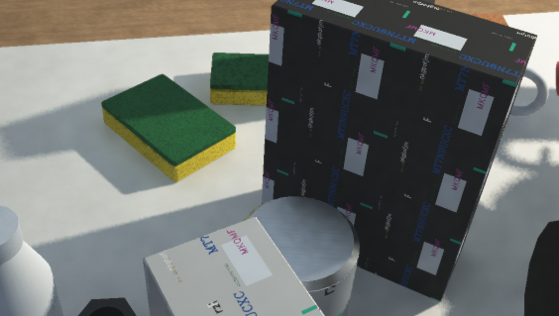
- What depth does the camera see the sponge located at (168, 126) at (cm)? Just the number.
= 60.5
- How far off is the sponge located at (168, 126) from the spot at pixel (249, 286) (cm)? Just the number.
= 31.3
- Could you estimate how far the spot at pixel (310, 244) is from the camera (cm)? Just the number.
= 40.4
